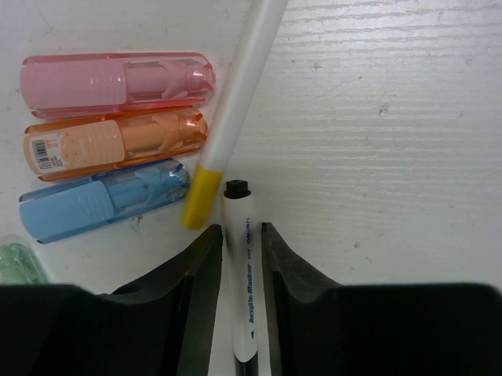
### Which side of the frame should the arm head for if it wants to avoid the blue highlighter seen at (58,211): right or left?
a. right
b. left
a

### Turn this picture through a half turn: is the pink highlighter seen at (61,85) then on the right or left of it?
a. left
b. right
b

### If this photo were flipped vertically, which side would the pink highlighter seen at (61,85) be on, right or left?
a. left
b. right
a

### From the point of view of a person staring straight into this camera, is the blue highlighter seen at (58,211) toward their left or right?
a. right
b. left
a

